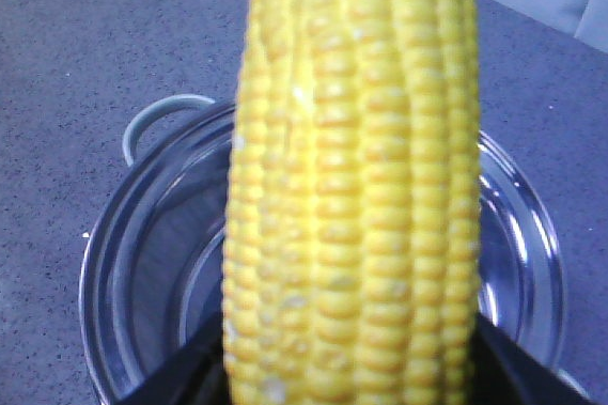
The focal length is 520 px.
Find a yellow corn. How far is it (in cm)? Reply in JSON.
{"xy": [353, 205], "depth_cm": 8.1}
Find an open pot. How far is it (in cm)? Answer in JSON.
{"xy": [134, 269], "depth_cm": 27.3}
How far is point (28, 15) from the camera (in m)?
0.566
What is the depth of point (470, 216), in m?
0.090
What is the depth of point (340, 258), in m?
0.080
